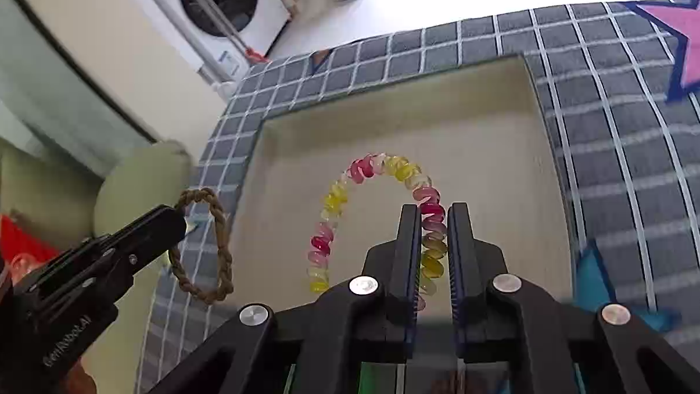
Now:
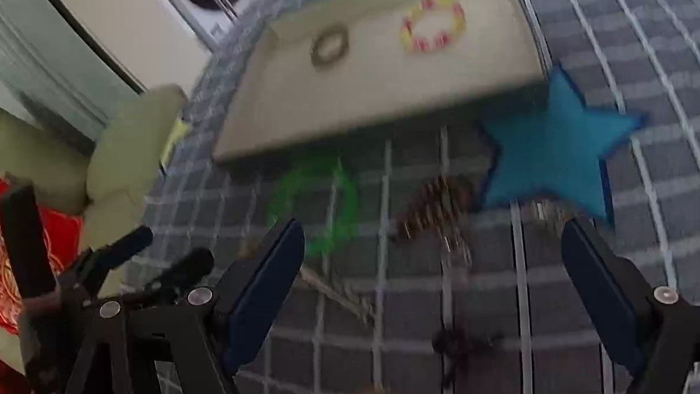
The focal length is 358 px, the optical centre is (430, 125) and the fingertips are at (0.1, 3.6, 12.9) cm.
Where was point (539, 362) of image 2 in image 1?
out of view
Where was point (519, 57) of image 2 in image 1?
[548, 241]
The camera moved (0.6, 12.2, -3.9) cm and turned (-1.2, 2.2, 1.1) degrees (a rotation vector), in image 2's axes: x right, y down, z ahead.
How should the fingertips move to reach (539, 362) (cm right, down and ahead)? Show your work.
Match in image 1: out of view, so can't triangulate
Estimated depth ≈ 15.2 cm
Right of the camera ≈ 5.7 cm
Down from the camera ≈ 12.5 cm
From the fingertips = (right, down, depth) - fingertips = (5.7, 12.5, 15.2) - (0.1, 3.6, 12.9) = (5.6, 8.9, 2.3) cm
Between the fingers? no
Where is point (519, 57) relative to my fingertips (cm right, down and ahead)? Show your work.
Match in image 1: (548, 241)
Lens distortion: small
With the camera's turn undone = (548, 241) rotated by (1.2, -2.2, -1.1) degrees = (534, 229)
Shift in y = 229 - 57 = 172 px
Pixels from centre = 229 - 125 = 104 px
Depth = (focal length · move down - pixels from centre · move ahead) / shift = (358 · 12.2 - 104 · (-3.9)) / 172 = (4367.6 - (-405.6)) / 172 = 4773.2 / 172 = 27.8 cm
Right of the camera ≈ 7.1 cm
Down from the camera ≈ -5.5 cm
From the fingertips = (right, down, depth) - fingertips = (7.1, -5.5, 27.8) - (0.1, 3.6, 12.9) = (7.0, -9.1, 14.9) cm
Between the fingers? no
